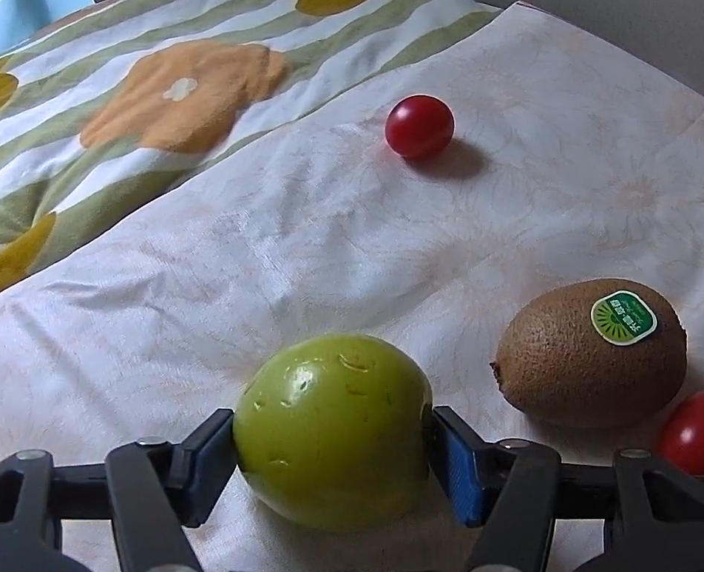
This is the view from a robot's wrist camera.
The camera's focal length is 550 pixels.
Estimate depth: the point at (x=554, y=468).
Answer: 0.094 metres
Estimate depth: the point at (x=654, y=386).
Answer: 0.147 metres
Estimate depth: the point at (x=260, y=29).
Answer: 0.778 metres
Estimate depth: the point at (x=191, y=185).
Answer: 0.276 metres
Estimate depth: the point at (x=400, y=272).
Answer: 0.211 metres
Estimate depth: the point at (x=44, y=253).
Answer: 0.489 metres
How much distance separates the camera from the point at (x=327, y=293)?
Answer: 0.205 metres
